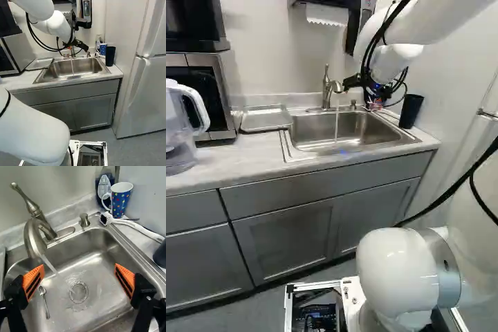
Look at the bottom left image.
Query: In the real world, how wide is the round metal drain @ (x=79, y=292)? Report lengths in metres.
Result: Approximately 0.103 metres.
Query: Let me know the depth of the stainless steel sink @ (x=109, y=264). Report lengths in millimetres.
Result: I'd say 537 millimetres.
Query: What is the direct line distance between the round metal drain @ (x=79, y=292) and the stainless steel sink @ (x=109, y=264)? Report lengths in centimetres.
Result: Close to 23.7 centimetres.
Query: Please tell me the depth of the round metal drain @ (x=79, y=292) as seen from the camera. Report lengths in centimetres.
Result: Somewhere near 50.7 centimetres.
